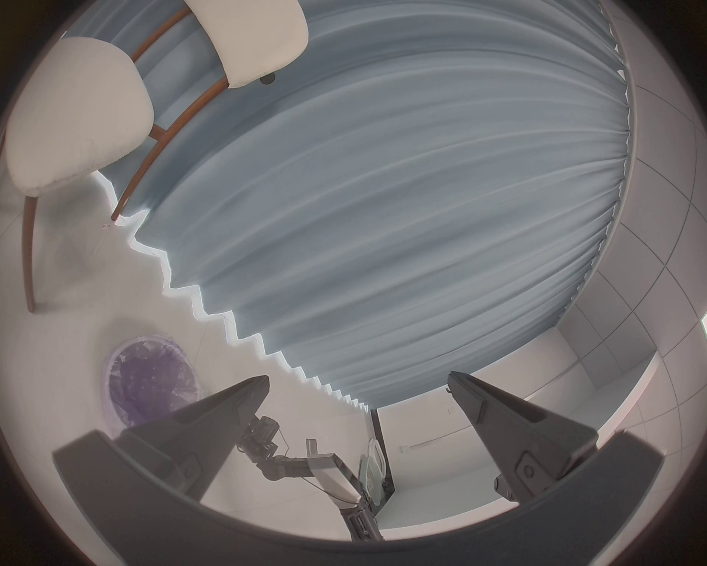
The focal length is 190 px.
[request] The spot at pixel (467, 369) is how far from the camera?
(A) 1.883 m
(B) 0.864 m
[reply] A
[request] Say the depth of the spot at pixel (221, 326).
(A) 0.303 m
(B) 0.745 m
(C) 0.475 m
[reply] B
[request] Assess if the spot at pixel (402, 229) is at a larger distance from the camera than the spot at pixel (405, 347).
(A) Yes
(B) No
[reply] B
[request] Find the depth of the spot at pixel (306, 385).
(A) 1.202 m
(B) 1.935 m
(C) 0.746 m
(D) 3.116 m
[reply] A
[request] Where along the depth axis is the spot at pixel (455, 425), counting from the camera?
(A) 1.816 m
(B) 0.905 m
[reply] A
